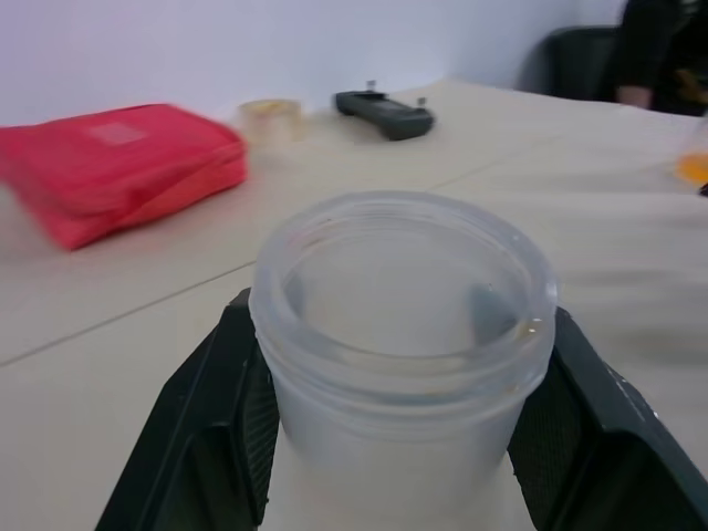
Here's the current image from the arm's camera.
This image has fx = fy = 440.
Would pixel 568,341 be farther from the viewpoint than pixel 66,240?

no

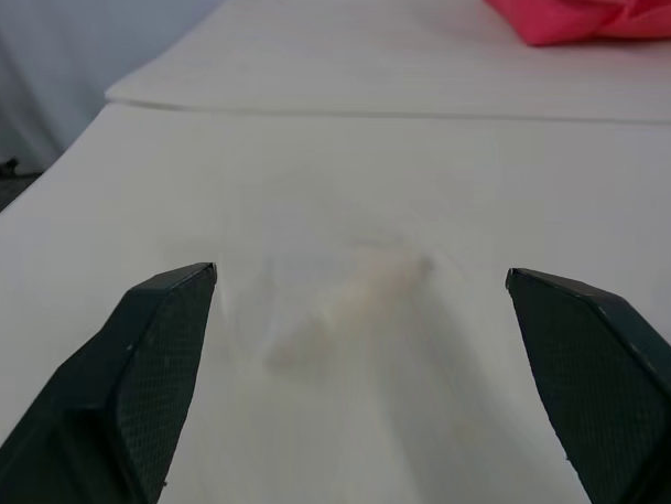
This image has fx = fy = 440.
Would pixel 360,317 be farther from the viewpoint than pixel 186,360?

yes

